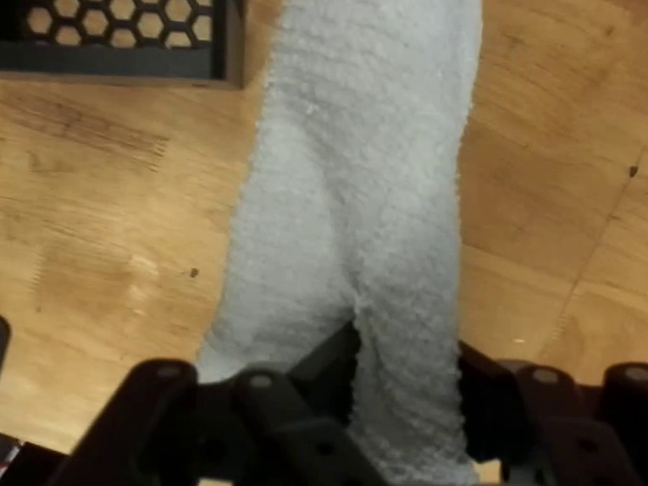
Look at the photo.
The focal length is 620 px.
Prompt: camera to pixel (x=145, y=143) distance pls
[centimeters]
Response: 36.1 centimeters

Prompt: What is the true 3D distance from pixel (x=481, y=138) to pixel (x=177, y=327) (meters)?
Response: 0.219 meters

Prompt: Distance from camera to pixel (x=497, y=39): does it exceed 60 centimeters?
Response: Nope

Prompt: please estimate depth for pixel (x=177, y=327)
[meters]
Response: 0.388 meters

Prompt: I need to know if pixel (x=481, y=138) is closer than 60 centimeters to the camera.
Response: Yep

